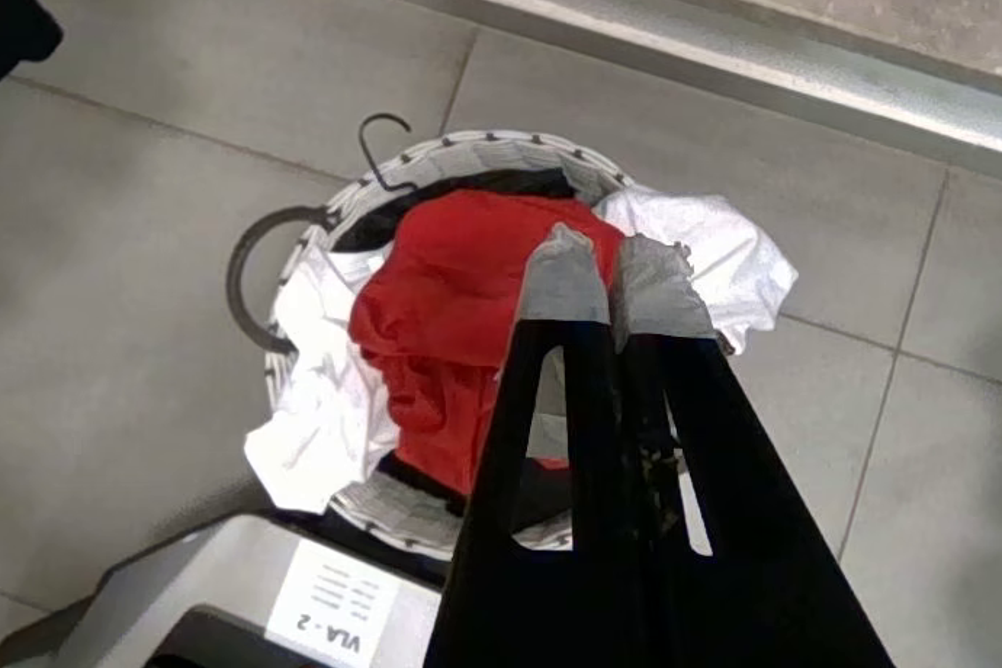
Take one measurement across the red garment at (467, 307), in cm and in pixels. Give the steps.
True span ≈ 20.9 cm
Edges: (393, 419), (541, 198)
Span in pixels = √((541 − 393)² + (419 − 198)²) = 266 px
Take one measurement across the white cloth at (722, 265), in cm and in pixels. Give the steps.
True span ≈ 15.2 cm
Edges: (646, 188), (775, 319)
Span in pixels = √((775 − 646)² + (319 − 188)²) = 184 px
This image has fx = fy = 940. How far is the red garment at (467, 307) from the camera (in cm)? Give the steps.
Depth = focal length × true span ÷ span in pixels = 940 × 20.9 ÷ 266 = 73.9 cm
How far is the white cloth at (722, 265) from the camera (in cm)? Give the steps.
Depth = focal length × true span ÷ span in pixels = 940 × 15.2 ÷ 184 = 77.7 cm
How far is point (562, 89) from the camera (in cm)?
115.0
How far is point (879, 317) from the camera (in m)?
1.108
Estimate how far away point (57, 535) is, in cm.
111.9
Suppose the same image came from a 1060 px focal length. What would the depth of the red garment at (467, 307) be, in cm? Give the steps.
Depth = focal length × true span ÷ span in pixels = 1060 × 20.9 ÷ 266 = 83.3 cm
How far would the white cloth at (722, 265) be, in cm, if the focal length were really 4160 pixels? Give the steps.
Depth = focal length × true span ÷ span in pixels = 4160 × 15.2 ÷ 184 = 343.7 cm
